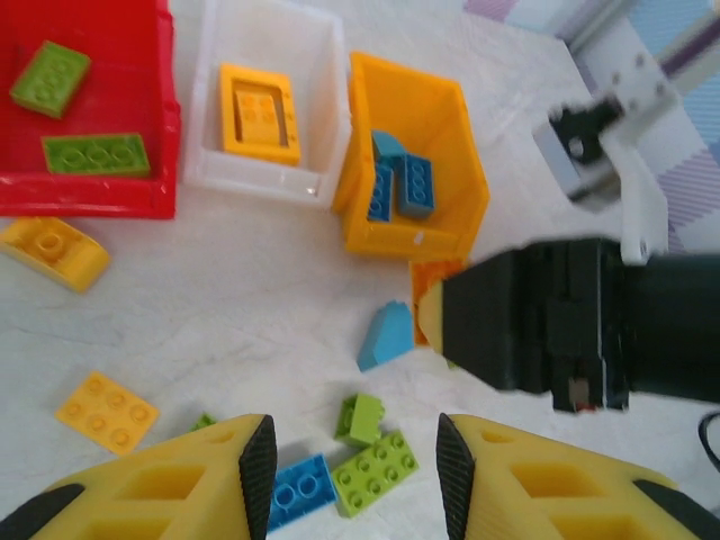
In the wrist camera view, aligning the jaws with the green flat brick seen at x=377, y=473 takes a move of 1.6 centimeters right and 18.8 centimeters down.
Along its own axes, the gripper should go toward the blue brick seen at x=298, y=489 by 3.6 centimeters left and 17.7 centimeters down.
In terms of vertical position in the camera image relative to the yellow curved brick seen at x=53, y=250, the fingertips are further down.
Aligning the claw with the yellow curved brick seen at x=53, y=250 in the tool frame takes 19.4 centimeters left and 3.9 centimeters down.
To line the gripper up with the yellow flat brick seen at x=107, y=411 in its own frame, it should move 14.7 centimeters left and 11.6 centimeters down.
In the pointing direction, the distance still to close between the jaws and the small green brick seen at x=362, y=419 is 16.3 centimeters.
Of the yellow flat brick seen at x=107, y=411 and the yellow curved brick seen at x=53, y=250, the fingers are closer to the yellow flat brick.
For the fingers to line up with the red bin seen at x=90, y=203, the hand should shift 17.5 centimeters left.
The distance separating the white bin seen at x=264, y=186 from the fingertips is 28.7 centimeters.
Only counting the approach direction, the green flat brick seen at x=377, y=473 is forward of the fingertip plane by 14.6 centimeters.
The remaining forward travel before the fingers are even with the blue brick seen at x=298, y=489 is 12.3 centimeters.
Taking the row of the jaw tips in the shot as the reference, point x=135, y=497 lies below it.
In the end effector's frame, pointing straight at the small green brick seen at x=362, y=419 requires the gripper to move down.
